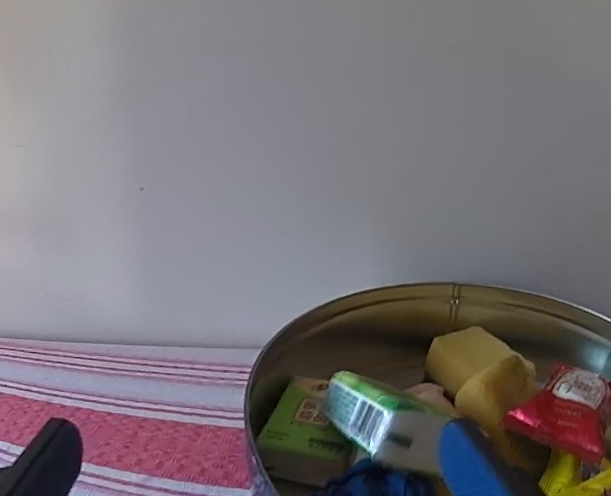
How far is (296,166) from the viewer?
1.035 feet

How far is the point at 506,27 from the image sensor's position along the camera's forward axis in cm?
27.5

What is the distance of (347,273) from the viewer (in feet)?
1.105

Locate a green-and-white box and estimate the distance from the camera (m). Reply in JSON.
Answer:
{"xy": [377, 417], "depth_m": 0.154}

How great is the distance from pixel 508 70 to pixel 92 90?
0.324 m

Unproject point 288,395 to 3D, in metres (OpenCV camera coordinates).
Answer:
(-0.009, 0.083, 0.234)

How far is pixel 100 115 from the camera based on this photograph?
0.306 m

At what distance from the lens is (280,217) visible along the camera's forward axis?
0.327 meters

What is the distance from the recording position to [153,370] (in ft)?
1.029

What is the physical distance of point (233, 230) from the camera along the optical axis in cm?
33.0

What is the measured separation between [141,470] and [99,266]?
19.4cm

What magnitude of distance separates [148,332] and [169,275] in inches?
2.41

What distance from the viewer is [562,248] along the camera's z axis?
324mm

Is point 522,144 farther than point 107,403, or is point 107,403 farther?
point 522,144

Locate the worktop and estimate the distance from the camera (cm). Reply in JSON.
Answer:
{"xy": [103, 431], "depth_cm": 24.0}

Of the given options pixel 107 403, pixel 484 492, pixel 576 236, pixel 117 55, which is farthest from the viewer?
pixel 576 236

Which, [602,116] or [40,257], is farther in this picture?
[40,257]

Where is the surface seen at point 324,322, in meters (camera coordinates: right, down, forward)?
(0.012, 0.048, 0.274)

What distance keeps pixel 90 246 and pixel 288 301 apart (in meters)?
0.177
